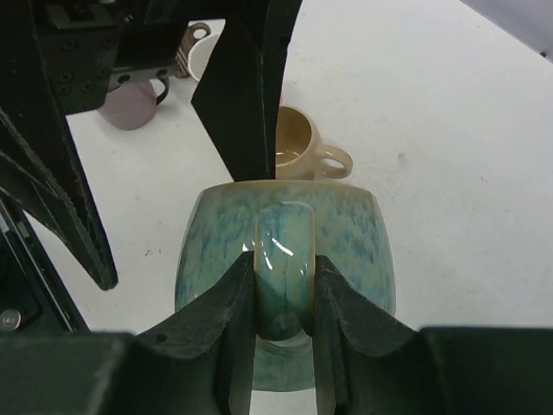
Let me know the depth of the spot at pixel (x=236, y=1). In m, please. 0.172 m.
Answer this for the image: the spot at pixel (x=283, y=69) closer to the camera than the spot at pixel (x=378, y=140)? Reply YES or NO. YES.
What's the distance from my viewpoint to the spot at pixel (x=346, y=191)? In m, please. 0.170 m.
